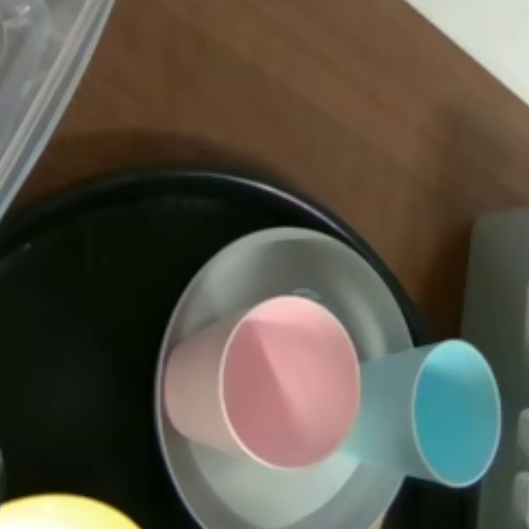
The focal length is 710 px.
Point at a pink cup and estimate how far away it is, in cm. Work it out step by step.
Location: (261, 386)
Opposite edges: (165, 382), (358, 382)
Size in pixels = 358 - 165 = 193 px
Actual size ~ 9.9 cm
Depth = focal length * actual size / size in pixels = 710 * 9.9 / 193 = 36.4 cm
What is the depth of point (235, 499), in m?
0.38
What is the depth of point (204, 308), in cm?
39.6
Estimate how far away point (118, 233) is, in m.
0.37
